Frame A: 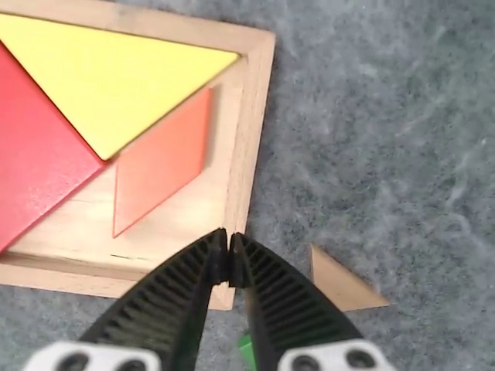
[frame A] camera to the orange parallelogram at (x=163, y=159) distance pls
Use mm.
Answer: 152 millimetres
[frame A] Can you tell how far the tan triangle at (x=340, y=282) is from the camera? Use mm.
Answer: 164 millimetres
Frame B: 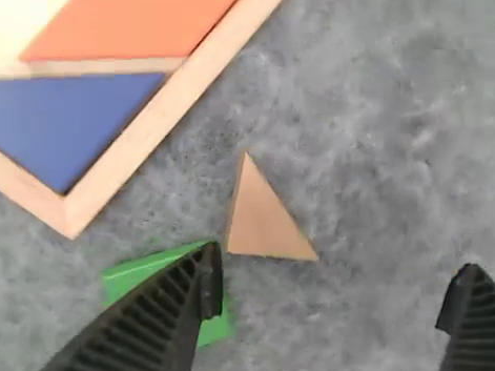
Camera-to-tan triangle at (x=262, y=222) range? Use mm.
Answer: 168 millimetres
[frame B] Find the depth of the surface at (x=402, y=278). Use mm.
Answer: 191 millimetres
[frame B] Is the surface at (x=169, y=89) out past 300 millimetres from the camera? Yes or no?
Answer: no
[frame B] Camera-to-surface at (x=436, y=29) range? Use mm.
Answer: 176 millimetres
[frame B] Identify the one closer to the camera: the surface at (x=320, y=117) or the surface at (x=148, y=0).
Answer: the surface at (x=148, y=0)
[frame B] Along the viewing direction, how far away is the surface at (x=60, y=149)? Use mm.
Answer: 147 millimetres
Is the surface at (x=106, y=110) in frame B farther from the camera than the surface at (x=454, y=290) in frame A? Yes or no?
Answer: no
